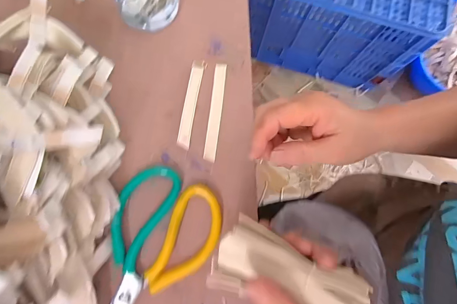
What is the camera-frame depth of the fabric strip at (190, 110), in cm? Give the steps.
Edge pixels: (200, 61), (182, 147)
True size across the line of sight ~ 9.8 cm
Size in the image = sqrt((200 - 182)**2 + (147 - 61)**2) = 88 px
Focal length ~ 300 px
Distance from the camera = focal length * true size / size in the image = 300 * 9.8 / 88 = 33.4 cm
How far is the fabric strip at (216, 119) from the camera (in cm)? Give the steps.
Edge pixels: (222, 63), (209, 161)
True size across the line of sight ~ 11.2 cm
Size in the image = sqrt((222 - 209)**2 + (161 - 63)**2) = 99 px
Distance from the camera = focal length * true size / size in the image = 300 * 11.2 / 99 = 33.9 cm
